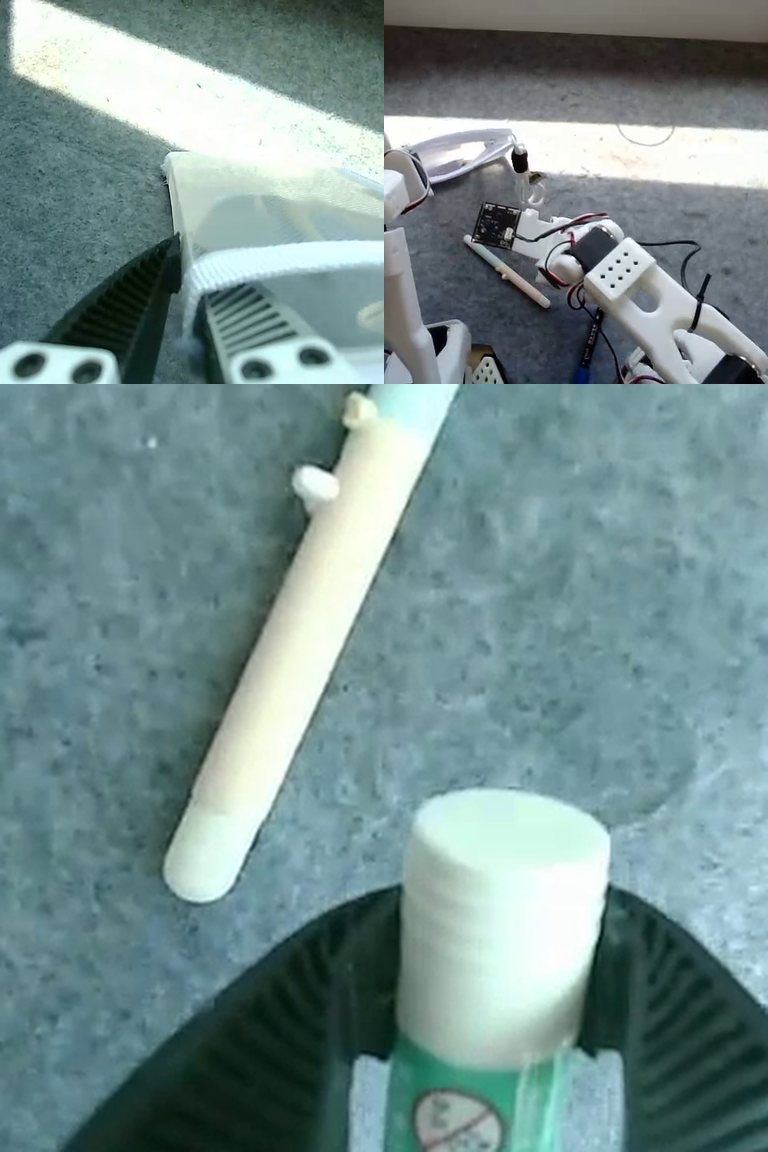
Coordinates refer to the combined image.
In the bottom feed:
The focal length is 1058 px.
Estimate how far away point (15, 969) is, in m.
0.169
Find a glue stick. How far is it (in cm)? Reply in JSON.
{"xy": [505, 854], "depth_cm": 11.0}
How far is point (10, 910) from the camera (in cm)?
16.7
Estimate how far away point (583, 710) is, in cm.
17.8
